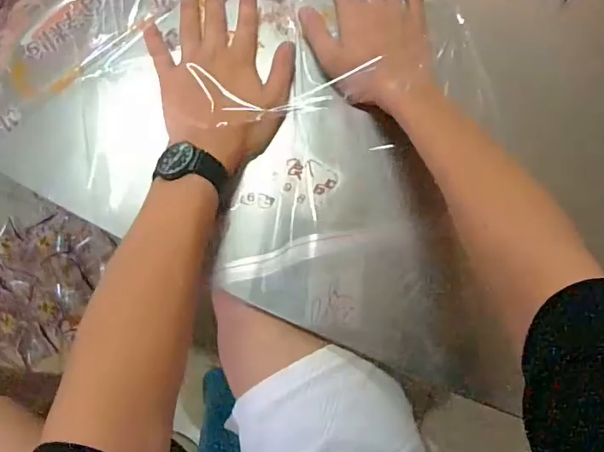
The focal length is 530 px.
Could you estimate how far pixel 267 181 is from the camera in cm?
43.3

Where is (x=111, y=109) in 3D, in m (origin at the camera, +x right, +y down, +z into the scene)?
(-0.164, -0.099, 0.424)

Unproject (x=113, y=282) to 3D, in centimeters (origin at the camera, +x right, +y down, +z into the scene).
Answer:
(-11.5, 3.5, 30.6)

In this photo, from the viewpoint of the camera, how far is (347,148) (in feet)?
1.453

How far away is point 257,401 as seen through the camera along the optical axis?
0.453 metres

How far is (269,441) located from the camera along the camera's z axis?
0.452m

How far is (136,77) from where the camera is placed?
42.5 cm

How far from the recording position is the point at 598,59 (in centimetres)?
45.1

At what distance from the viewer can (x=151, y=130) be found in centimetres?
41.8

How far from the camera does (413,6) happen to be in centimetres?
44.6

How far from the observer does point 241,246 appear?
0.435 metres

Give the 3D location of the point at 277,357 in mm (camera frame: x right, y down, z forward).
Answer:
(-20, 114, 446)
